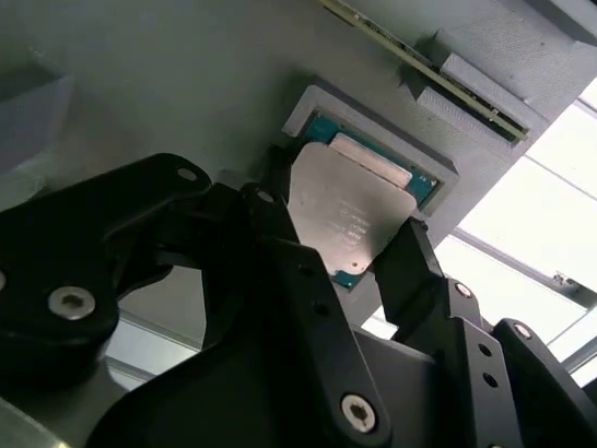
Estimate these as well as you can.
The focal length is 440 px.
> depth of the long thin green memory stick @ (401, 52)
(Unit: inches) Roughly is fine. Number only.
4
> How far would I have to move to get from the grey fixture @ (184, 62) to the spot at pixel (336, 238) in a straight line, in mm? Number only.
77
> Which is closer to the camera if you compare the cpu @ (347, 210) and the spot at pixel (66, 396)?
spot at pixel (66, 396)
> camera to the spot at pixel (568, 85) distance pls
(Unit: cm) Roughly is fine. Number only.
13
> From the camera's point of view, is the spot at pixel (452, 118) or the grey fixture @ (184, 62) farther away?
grey fixture @ (184, 62)
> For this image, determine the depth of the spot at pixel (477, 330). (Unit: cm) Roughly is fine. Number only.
10
